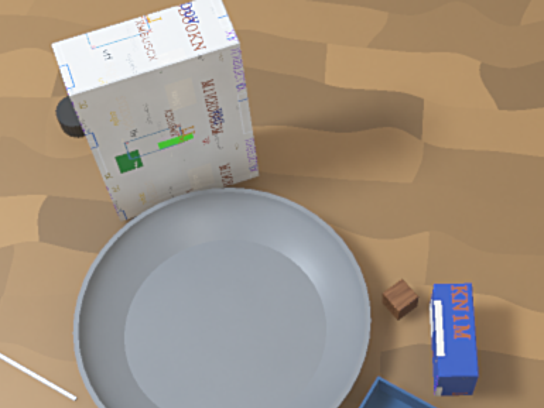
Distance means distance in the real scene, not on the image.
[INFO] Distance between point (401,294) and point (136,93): 23.0 cm
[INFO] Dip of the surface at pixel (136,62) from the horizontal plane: 0°
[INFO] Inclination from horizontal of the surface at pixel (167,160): 90°
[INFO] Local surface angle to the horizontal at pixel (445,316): 0°
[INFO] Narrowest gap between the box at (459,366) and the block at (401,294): 0.9 cm
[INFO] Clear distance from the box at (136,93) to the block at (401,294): 13.9 cm
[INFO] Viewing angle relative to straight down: 28°
